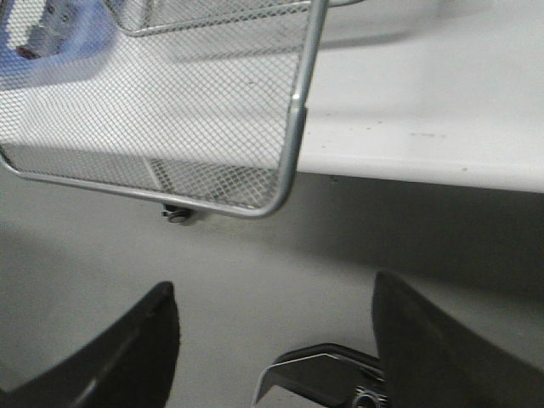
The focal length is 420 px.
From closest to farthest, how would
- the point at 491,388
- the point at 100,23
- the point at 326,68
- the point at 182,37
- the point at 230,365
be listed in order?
the point at 491,388 → the point at 326,68 → the point at 182,37 → the point at 100,23 → the point at 230,365

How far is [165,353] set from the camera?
0.099m

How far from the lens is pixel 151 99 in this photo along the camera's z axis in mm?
393

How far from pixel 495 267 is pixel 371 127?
74.2 centimetres

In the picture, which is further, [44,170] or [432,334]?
[44,170]

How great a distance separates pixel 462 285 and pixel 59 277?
140.7 centimetres

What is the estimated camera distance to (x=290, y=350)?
42.09 inches

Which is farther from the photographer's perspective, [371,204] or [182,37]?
[371,204]

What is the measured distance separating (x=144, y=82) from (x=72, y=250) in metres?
1.387

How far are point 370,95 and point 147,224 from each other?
1.260 m

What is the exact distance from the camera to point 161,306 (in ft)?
0.318

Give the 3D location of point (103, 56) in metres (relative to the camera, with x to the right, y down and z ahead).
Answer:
(-0.174, -0.144, 0.443)

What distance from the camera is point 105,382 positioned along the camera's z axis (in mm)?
69

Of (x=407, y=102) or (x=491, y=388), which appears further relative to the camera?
(x=407, y=102)

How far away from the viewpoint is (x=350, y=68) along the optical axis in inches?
11.45

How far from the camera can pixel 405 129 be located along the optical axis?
0.861 feet

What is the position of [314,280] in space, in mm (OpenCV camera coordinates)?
(115, 222, 1081)

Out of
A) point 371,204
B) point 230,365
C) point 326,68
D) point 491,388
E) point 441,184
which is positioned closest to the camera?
point 491,388

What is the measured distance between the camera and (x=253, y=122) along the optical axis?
32.4cm

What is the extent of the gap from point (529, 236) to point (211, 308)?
0.825 metres

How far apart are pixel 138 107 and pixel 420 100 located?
259 mm

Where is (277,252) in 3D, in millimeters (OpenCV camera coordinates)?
(22, 160, 1157)

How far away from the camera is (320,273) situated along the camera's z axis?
107.5cm
